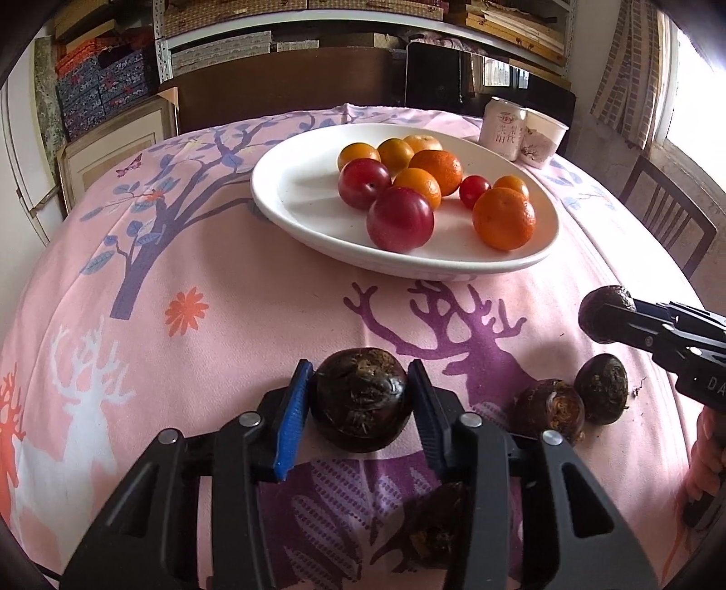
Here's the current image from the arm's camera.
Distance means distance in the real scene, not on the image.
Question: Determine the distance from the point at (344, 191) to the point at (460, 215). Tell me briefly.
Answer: The distance is about 9.6 cm.

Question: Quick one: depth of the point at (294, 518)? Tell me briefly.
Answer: I'd say 8.6 cm.

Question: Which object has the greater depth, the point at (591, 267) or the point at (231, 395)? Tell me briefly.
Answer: The point at (591, 267) is farther.

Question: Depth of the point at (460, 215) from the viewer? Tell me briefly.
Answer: 20.9 cm from the camera.

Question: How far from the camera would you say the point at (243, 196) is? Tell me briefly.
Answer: I'd estimate 22.6 cm.

